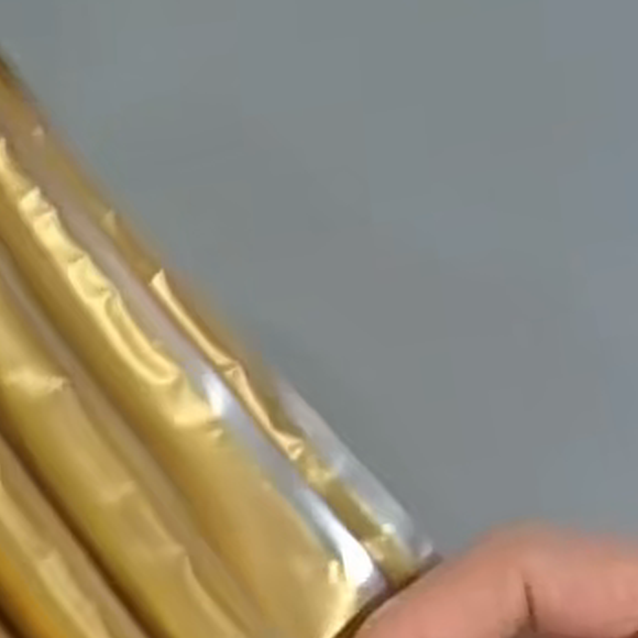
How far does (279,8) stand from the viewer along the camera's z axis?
0.585 meters

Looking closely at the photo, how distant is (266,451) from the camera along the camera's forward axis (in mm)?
236

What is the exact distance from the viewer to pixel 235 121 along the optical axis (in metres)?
0.597

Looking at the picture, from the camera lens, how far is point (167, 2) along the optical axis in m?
0.580

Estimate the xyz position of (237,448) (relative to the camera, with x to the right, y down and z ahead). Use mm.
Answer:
(-16, 25, 235)

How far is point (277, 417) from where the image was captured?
241 mm

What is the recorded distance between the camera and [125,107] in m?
0.587

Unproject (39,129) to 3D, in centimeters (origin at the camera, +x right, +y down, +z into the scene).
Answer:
(-6.4, -4.4, 27.1)

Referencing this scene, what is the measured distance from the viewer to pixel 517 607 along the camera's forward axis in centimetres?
21.6

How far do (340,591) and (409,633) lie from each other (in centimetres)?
1.8

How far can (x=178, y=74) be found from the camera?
1.928ft

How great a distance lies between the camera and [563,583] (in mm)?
215

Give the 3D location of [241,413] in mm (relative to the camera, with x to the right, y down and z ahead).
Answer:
(-15, 19, 238)

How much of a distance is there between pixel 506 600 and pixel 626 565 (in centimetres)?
2.2
